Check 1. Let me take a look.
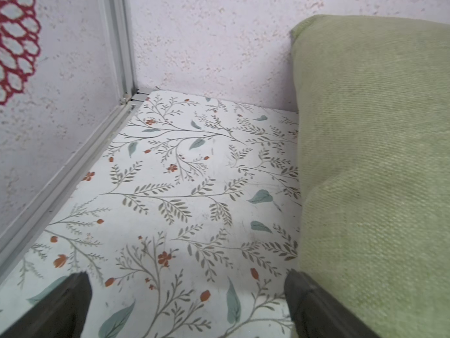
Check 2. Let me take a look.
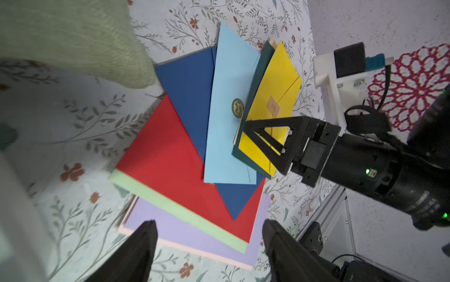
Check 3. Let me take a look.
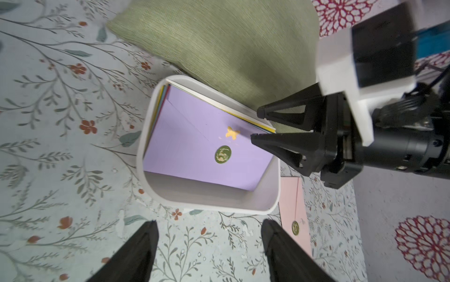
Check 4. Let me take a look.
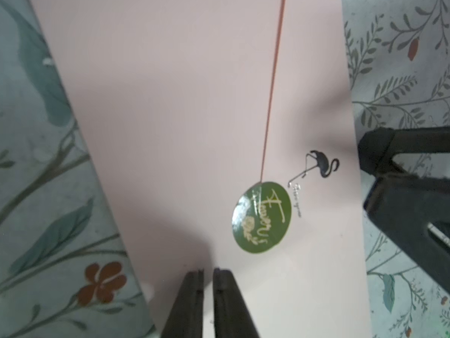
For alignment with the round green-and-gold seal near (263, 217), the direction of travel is right.
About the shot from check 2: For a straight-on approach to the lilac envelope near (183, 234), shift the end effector 3.8cm to the left and 9.4cm down.
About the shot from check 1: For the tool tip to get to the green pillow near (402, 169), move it 12.3cm to the right, 2.6cm up and 5.0cm forward.
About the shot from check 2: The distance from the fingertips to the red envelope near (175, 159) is 10.7cm.
